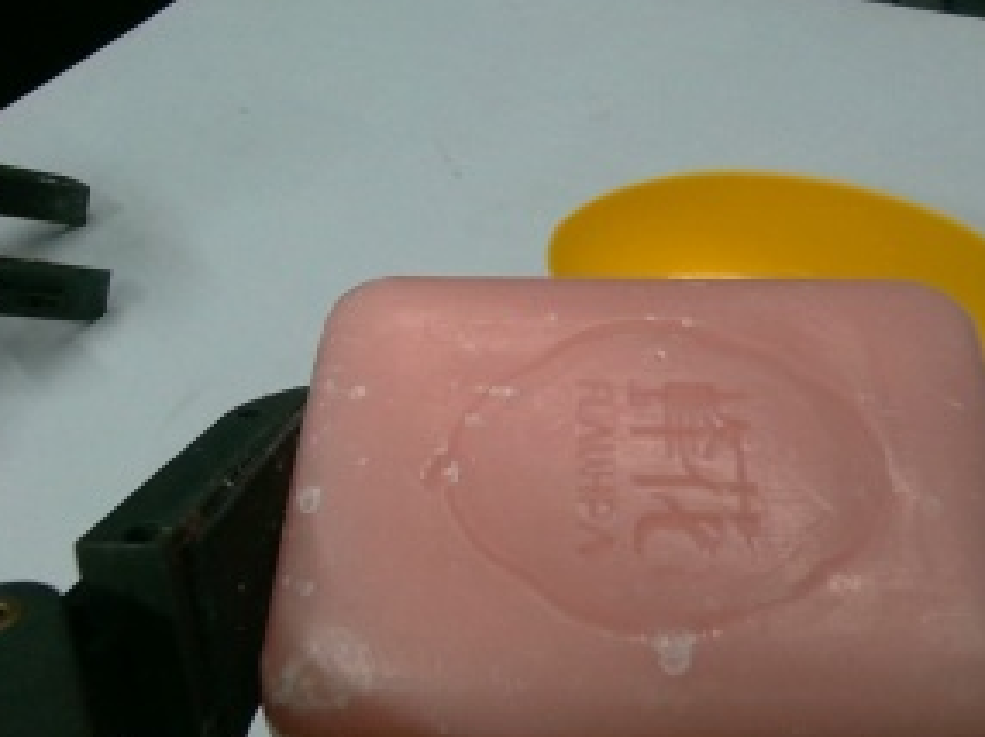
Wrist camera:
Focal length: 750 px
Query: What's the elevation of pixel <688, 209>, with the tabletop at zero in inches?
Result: 1.9 inches
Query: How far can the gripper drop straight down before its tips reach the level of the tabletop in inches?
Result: 4.0 inches
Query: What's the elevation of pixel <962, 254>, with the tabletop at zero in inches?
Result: 2.0 inches
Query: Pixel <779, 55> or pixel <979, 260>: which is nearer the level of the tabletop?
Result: pixel <779, 55>
